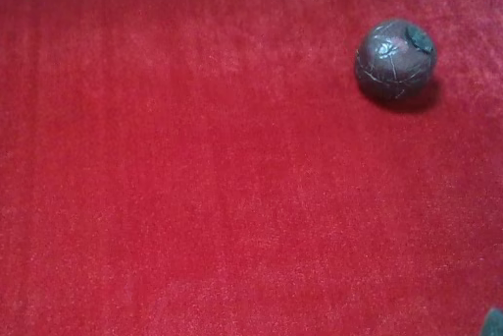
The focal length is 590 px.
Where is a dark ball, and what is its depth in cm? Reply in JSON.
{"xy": [396, 56], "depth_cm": 43.7}
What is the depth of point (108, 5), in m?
0.536
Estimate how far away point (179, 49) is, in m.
0.507
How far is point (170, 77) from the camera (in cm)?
49.1
